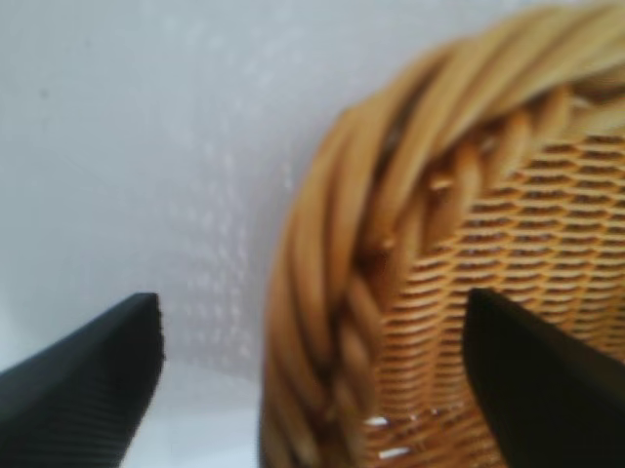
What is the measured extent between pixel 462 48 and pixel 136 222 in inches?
3.80

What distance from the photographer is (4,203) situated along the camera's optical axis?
11.7 centimetres

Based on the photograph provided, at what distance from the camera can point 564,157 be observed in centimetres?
15.7

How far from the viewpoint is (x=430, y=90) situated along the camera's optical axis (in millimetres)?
134

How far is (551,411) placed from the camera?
8.6 centimetres

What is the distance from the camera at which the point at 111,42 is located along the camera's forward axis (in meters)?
0.11

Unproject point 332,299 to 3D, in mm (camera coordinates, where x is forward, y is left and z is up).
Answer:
(142, -4, -22)

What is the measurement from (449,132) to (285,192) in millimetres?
48

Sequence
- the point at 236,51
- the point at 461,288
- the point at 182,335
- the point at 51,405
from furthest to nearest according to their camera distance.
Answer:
the point at 461,288 > the point at 182,335 > the point at 236,51 > the point at 51,405

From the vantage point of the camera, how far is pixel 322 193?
137mm

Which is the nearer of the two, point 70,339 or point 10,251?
point 70,339

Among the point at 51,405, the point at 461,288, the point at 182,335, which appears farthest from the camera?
the point at 461,288

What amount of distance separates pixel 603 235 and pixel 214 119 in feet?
0.46

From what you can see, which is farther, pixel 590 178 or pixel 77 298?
pixel 590 178

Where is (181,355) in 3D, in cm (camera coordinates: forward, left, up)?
(15.0, 4.1, -4.0)

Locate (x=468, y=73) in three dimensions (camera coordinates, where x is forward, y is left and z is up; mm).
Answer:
(135, -40, 39)

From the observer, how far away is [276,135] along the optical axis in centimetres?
13.0

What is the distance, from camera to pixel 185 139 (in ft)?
0.41

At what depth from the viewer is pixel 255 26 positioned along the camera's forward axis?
0.387 ft

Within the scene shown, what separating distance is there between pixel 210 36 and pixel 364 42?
3.9cm

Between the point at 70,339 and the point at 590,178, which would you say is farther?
the point at 590,178

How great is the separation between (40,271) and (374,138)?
9.1cm

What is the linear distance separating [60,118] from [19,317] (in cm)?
5.4
